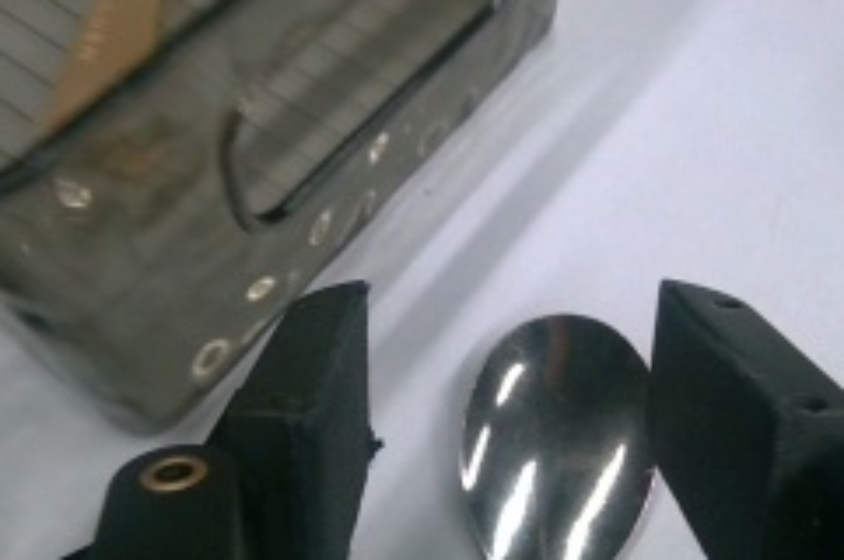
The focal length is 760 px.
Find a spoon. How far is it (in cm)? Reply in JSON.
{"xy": [555, 449], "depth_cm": 13.6}
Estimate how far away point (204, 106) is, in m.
0.100
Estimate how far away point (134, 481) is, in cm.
6.7
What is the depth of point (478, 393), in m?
0.142
